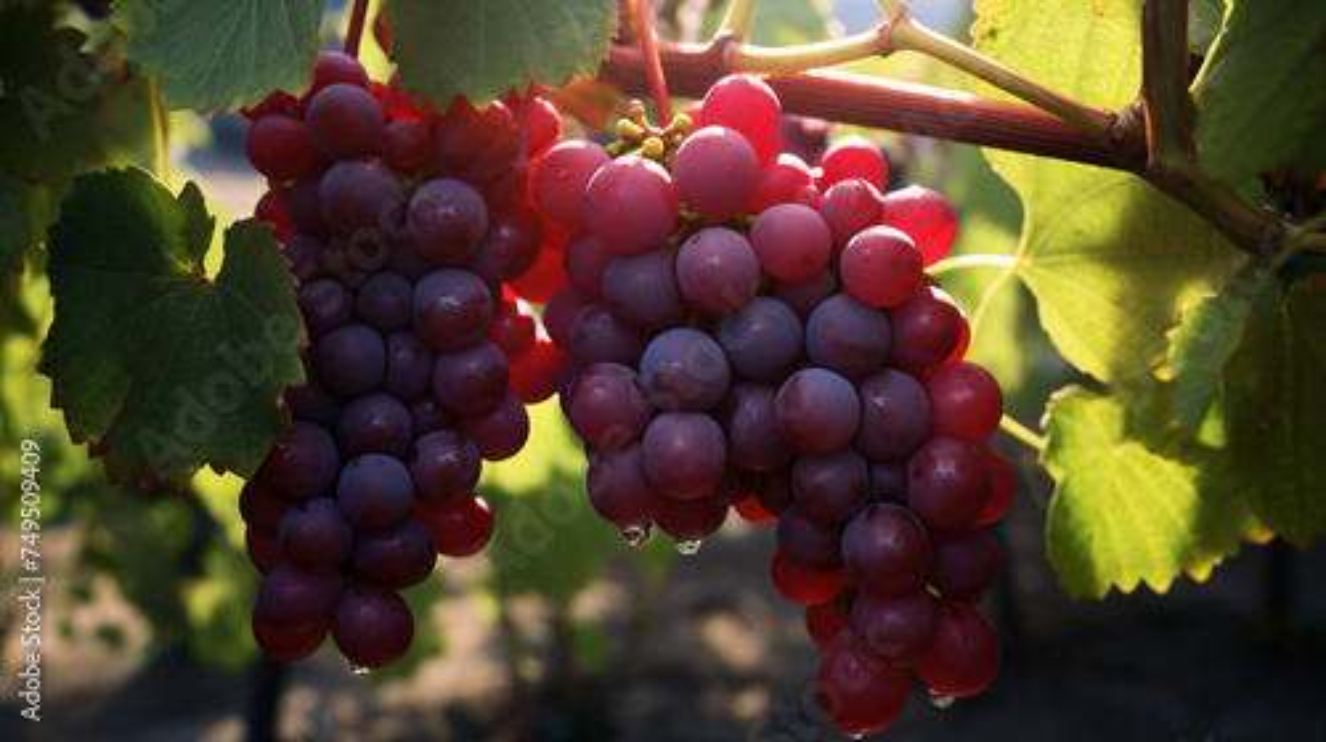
The purple grape at (892, 417) has a depth from the camera of 341 mm.
The vector from the purple grape at (892, 417) to the yellow-green leaf at (1133, 504) has a length of 146 mm.
Measured from the camera, the green leaf at (168, 332) is 360 mm away.
The z-distance from the camera to the yellow-green leaf at (1133, 504) is 453 mm.
As far as I can tell, pixel (1268, 1) is 317 mm from the camera.
Between pixel (444, 54) and pixel (1083, 512), the object deeper in the scene is pixel (1083, 512).
The camera sees pixel (704, 324) at a depth of 354 mm.
